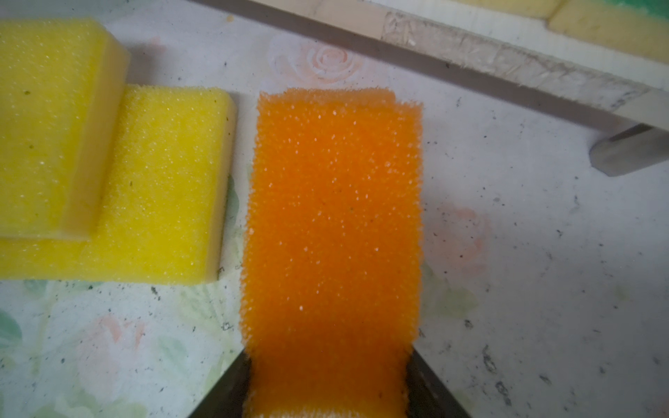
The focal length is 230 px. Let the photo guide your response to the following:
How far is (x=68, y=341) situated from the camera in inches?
5.56

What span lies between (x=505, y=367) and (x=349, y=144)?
0.506ft

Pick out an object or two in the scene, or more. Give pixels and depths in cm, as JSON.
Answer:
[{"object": "top orange sponge", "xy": [333, 217], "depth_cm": 8.9}]

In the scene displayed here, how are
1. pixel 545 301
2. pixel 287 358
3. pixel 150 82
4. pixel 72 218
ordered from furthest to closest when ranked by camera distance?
pixel 150 82 → pixel 545 301 → pixel 72 218 → pixel 287 358

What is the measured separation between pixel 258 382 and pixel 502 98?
0.22 meters

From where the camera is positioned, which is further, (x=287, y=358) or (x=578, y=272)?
(x=578, y=272)

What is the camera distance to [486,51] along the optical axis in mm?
108

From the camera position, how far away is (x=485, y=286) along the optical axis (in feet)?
0.48

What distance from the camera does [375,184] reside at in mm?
90

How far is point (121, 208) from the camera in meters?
0.13

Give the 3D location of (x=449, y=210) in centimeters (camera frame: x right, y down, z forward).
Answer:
(8.1, -0.7, 15.6)

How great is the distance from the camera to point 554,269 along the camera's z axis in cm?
15.0

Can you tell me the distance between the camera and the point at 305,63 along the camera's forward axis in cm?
17.6

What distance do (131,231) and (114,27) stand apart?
16.5cm

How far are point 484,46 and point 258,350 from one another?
0.504ft

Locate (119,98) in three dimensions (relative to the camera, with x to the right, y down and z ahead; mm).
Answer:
(-127, -70, 142)

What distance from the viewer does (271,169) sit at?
94 millimetres

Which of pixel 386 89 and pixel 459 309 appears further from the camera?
pixel 386 89
